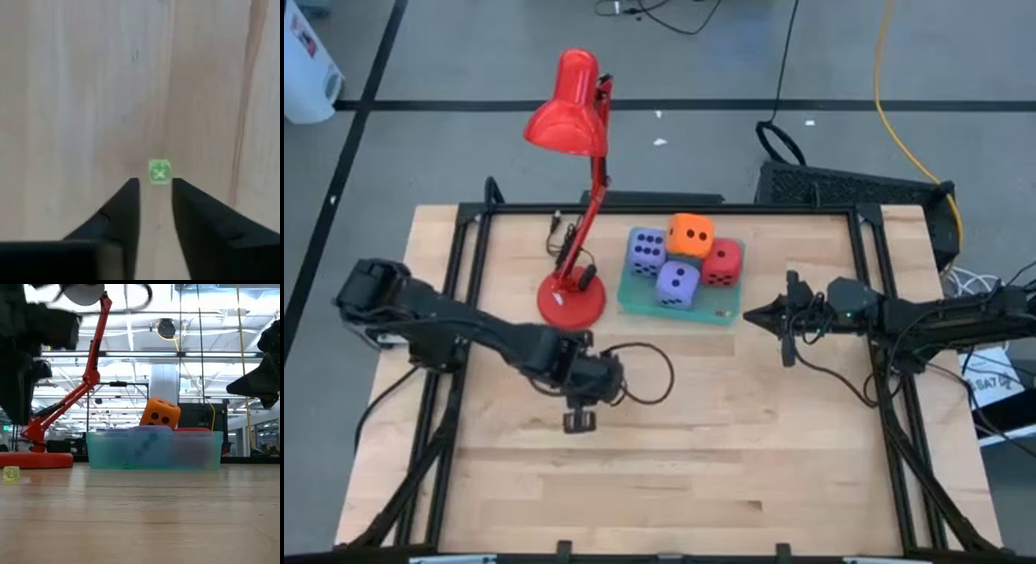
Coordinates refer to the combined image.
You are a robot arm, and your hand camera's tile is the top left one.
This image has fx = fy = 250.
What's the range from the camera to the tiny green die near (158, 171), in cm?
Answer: 16.8cm.
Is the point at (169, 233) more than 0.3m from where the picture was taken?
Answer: No.
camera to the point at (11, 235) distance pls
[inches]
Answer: 6.9in.
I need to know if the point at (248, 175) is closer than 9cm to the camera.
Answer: No.
